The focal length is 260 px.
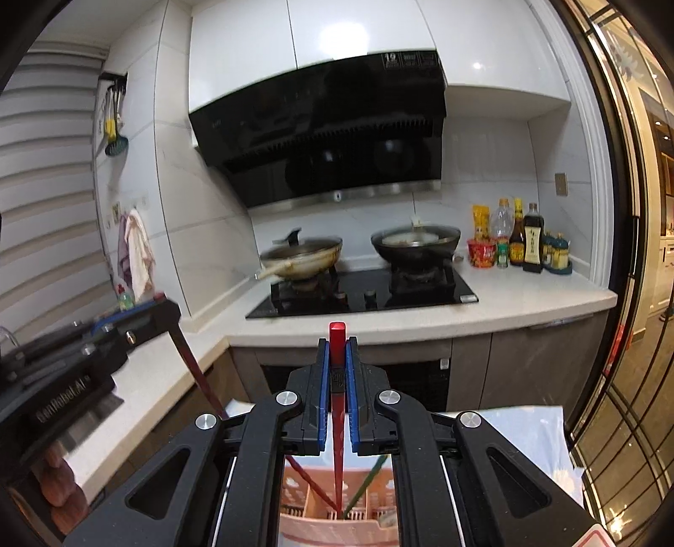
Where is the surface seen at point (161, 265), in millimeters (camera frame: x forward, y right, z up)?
(737, -598, 60)

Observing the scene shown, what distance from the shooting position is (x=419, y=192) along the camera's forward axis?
41.72 inches

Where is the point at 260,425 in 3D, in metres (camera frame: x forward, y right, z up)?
(0.064, -0.022, -0.040)

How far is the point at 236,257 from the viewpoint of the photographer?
1.091 meters

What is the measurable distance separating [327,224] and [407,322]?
0.678 metres

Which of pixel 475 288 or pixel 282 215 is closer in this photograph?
pixel 475 288

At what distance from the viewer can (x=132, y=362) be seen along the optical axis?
2.042 ft

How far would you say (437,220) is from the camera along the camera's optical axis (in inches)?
42.68

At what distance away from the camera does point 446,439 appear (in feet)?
0.213

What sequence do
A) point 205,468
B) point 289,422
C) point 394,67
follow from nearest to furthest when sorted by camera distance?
point 205,468
point 289,422
point 394,67

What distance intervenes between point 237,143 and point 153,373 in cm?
80.6

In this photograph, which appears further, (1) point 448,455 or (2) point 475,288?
(2) point 475,288

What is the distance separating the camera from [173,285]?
0.753 meters

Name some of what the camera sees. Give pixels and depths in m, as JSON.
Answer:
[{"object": "red chopstick", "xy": [338, 404], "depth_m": 0.123}]

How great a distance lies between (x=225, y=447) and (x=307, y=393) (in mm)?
34

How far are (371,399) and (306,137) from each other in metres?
0.889

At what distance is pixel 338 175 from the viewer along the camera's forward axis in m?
1.005

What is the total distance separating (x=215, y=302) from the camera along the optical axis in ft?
2.998
